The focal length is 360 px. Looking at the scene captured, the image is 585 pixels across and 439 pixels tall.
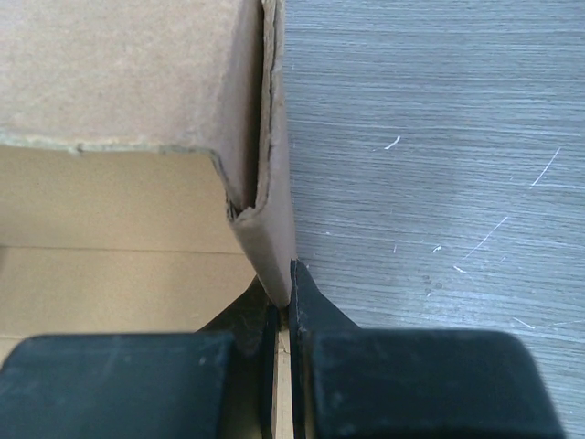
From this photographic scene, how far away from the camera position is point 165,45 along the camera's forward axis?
0.251 feet

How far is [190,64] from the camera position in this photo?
73mm

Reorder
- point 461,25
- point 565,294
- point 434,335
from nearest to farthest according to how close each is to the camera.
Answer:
point 434,335 < point 565,294 < point 461,25

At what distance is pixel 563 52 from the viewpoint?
0.219m

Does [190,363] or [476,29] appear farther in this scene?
[476,29]

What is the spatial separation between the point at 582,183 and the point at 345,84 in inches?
6.10

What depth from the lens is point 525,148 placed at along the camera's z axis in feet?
0.713

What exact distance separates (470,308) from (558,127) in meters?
0.122

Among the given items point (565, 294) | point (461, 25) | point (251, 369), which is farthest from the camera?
point (461, 25)

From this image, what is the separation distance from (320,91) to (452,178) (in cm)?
10.2

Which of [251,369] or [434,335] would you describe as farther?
[251,369]

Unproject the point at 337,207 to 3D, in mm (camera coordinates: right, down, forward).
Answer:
(32, -11, 232)

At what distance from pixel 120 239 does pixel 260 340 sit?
179 millimetres

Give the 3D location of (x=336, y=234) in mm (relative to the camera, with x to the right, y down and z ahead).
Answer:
(32, 7, 231)

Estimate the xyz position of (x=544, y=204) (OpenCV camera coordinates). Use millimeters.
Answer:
(154, -12, 213)

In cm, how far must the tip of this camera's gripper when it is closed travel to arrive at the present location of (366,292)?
9.5

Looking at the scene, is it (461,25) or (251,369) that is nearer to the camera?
(251,369)

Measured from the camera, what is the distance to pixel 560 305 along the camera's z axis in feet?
0.682

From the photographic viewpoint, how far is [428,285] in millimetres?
220

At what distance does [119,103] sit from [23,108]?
2.0cm

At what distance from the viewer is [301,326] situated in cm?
8.1

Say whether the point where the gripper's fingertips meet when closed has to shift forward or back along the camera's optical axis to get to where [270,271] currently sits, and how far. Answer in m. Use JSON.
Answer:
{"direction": "back", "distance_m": 0.060}

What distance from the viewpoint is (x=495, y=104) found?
0.222 meters

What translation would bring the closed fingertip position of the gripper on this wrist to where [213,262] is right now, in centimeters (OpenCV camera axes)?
(-4.6, 0.8, 8.4)

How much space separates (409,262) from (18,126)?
20.5cm

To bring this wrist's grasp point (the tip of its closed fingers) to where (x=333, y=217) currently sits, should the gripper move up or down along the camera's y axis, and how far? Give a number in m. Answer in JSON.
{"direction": "up", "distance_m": 0.022}

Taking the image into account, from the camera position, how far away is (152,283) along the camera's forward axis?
236mm
